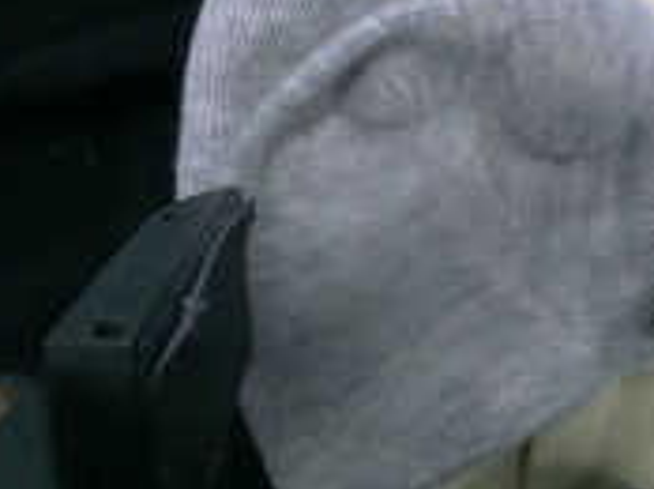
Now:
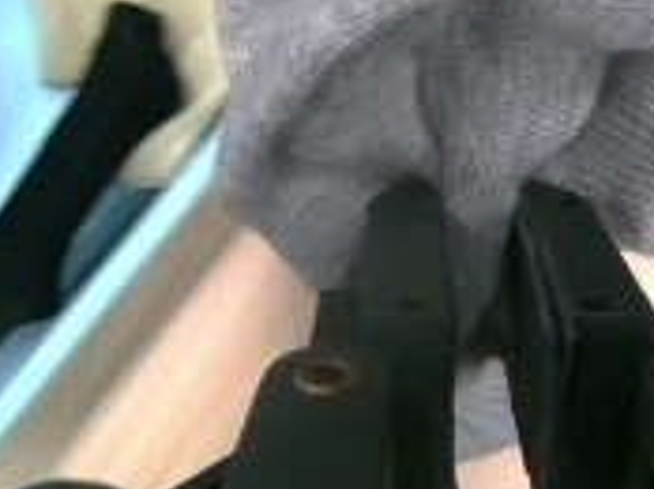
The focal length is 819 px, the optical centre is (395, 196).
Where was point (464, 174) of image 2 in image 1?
moved
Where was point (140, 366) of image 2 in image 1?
out of view
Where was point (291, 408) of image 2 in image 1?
on the gripper
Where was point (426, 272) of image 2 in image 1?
on the gripper
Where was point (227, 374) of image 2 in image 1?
out of view
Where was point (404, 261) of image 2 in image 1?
on the gripper
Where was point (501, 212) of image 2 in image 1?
moved
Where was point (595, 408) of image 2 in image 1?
on the gripper
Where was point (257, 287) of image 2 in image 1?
out of view
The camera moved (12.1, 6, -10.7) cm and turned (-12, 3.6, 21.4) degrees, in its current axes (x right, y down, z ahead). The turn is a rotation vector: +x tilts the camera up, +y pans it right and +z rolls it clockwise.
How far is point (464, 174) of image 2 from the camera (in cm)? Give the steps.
Match in image 1: it moved, so can't triangulate
Estimated depth ~ 11.1 cm
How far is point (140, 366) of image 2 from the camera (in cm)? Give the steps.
Match in image 1: out of view, so can't triangulate
Estimated depth ~ 26.0 cm
